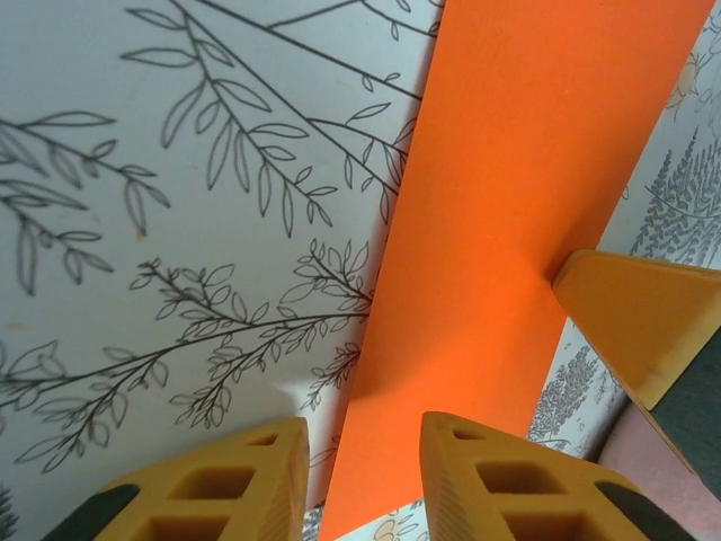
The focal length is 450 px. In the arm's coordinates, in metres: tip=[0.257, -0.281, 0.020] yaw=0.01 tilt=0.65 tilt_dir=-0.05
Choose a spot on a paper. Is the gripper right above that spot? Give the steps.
Paper: pixel (530, 203)
Spot straight below the gripper: (336, 407)
Error right in the image ~ 0.060 m
Error up in the image ~ 0.036 m
Image right, in the arm's axes = (cos(yaw), sin(yaw)) = (cos(0.01), sin(0.01)) = (1.000, 0.010)
Image up, in the arm's axes = (-sin(yaw), cos(yaw)) = (-0.010, 1.000)
Move = error right * image right + error up * image up = 0.060 * (1.000, 0.010) + 0.036 * (-0.010, 1.000) = (0.060, 0.037) m
Goal = tip + move = (0.257, -0.281) + (0.060, 0.037) = (0.317, -0.244) m
Length of the move = sqrt(0.060**2 + 0.037**2) = 0.070 m
Lined up (within 0.02 m)? 0.070 >= 0.02, so no
